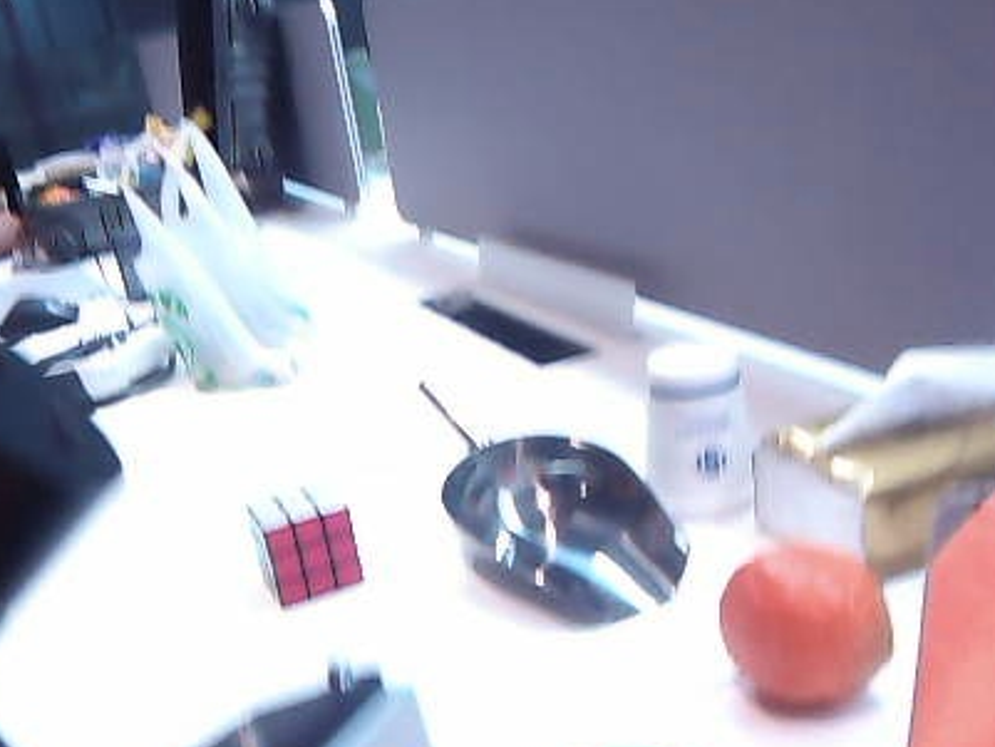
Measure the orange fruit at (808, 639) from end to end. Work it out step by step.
Physical size ≈ 7.4 cm
Endpoints: (784, 548), (827, 706)
Size in pixels = √((827 − 784)² + (706 − 548)²) = 164 px
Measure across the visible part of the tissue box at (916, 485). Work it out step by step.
Physical size ≈ 7.2 cm
Endpoints: (913, 433), (921, 565)
Size in pixels = √((921 − 913)² + (565 − 433)²) = 132 px
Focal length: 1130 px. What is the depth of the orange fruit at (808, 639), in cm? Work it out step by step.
Distance from the camera = focal length × physical size / size in pixels = 1130 × 7.4 / 164 = 51.0 cm
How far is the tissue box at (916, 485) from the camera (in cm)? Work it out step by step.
Distance from the camera = focal length × physical size / size in pixels = 1130 × 7.2 / 132 = 61.6 cm
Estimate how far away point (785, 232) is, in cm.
86.0
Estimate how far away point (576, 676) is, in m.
0.591
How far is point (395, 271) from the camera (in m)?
1.554
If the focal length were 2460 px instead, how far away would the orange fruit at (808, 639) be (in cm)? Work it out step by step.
Distance from the camera = focal length × physical size / size in pixels = 2460 × 7.4 / 164 = 111.0 cm
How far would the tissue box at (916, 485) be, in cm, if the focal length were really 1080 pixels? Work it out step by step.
Distance from the camera = focal length × physical size / size in pixels = 1080 × 7.2 / 132 = 58.9 cm
